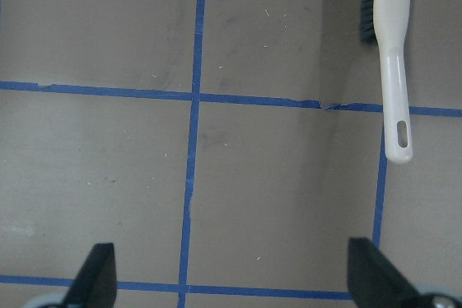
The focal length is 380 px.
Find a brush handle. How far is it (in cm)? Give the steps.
Pixel: (397, 123)
Edges: (393, 46), (399, 163)
Apparent size = sqrt((399 - 393)^2 + (163 - 46)^2) = 117 px
Physical size ≈ 12.5 cm
Depth = focal length * physical size / apparent size = 380 * 12.5 / 117 = 40.6 cm
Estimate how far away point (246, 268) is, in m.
0.478
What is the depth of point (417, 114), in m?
0.472
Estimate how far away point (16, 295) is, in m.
0.473
